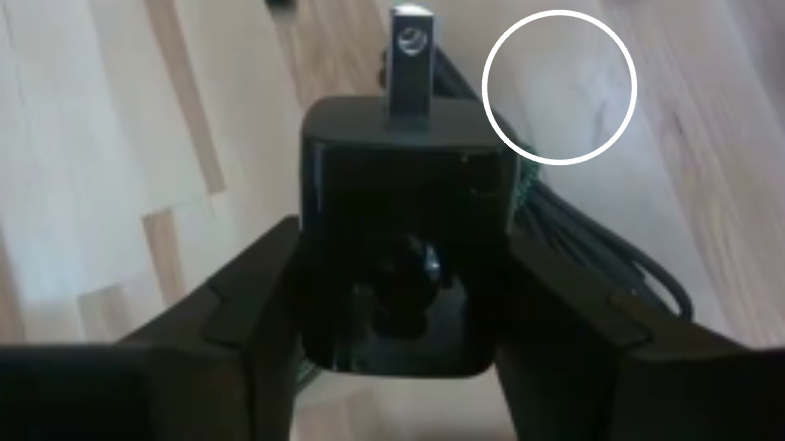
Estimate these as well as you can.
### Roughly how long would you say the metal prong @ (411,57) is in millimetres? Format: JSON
{"value_mm": 17}

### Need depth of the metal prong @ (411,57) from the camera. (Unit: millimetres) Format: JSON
{"value_mm": 82}

